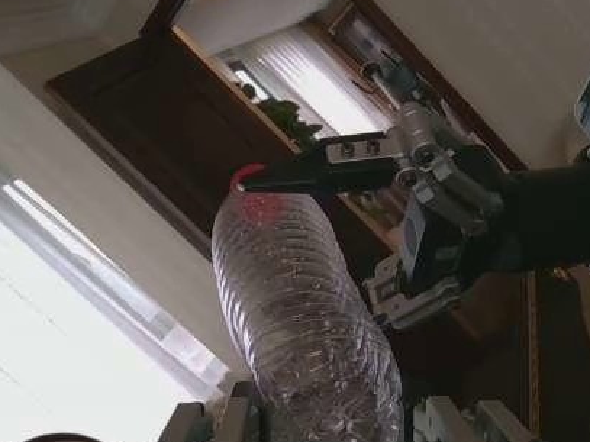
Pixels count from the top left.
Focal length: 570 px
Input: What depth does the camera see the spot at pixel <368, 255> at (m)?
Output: About 2.723 m.
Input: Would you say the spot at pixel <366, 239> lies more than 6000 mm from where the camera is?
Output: No.
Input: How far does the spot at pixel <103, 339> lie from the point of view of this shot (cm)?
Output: About 285.2 cm.
